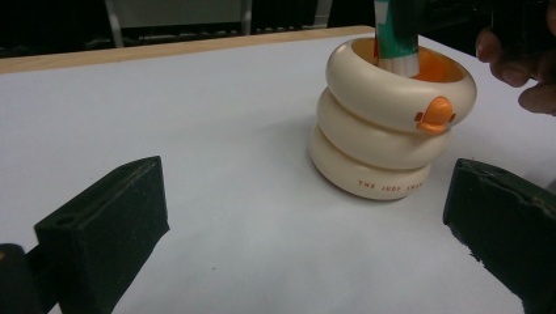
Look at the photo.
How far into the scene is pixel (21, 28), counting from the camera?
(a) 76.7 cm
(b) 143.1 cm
(b)
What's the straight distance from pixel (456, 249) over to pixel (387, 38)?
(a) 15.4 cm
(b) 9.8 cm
(a)
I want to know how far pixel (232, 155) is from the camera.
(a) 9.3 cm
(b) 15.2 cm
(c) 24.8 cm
(c)
